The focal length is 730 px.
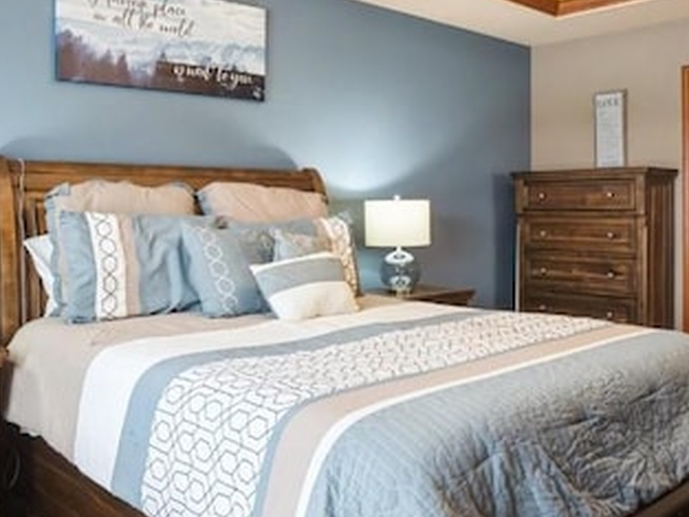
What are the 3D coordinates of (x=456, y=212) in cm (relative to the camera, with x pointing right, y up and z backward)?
(75, 32, -486)

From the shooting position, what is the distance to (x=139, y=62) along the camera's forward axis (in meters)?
3.32

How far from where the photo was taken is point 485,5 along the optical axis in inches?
167

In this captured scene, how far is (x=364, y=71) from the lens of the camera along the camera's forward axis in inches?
167

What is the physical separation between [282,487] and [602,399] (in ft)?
2.70

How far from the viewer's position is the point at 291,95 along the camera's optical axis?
3.90m

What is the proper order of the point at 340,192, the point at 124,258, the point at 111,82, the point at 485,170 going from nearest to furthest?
the point at 124,258, the point at 111,82, the point at 340,192, the point at 485,170

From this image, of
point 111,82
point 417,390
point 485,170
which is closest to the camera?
point 417,390

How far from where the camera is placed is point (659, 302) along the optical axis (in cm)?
447

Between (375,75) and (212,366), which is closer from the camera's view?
(212,366)

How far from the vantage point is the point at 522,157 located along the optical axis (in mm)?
5331

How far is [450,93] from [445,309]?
218 cm

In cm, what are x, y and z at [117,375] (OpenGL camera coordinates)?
(-63, -32, -212)

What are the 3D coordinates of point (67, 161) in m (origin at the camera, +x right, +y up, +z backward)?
(-1.17, 0.42, -3.13)

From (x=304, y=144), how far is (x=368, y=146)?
0.48 metres

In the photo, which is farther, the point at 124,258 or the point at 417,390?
the point at 124,258

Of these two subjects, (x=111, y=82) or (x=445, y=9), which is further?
(x=445, y=9)

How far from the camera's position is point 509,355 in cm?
208

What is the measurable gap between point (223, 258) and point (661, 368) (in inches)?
62.5

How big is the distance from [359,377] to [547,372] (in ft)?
1.57

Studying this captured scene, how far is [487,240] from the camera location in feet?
16.7

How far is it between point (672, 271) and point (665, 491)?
10.5 feet

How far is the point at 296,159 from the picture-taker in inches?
155
